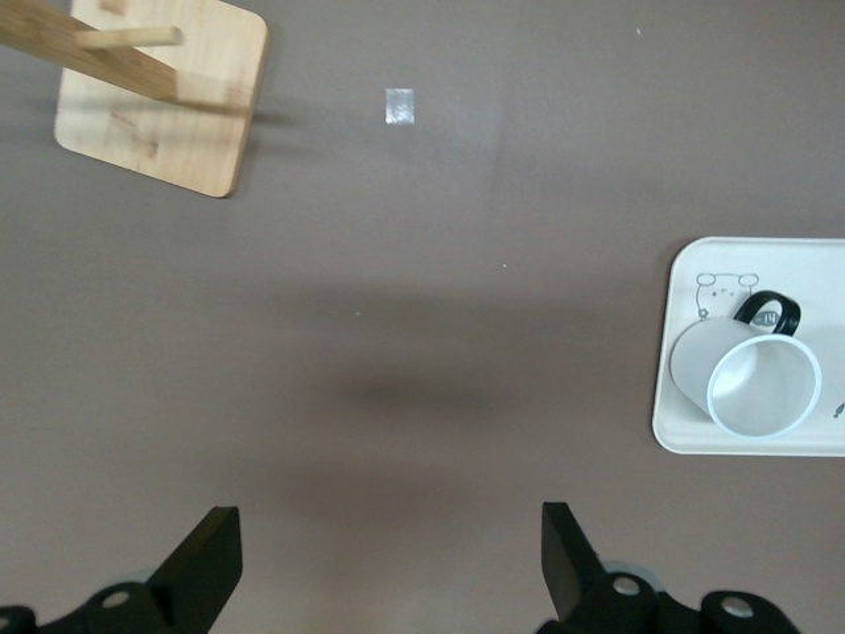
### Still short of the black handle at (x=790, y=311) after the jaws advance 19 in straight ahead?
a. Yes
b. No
b

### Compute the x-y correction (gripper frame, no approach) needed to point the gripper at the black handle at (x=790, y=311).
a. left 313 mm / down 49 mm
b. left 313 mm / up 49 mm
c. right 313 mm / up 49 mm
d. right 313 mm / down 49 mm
c

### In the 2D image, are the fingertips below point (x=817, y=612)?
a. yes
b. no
b

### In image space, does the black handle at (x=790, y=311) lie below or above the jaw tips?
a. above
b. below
a

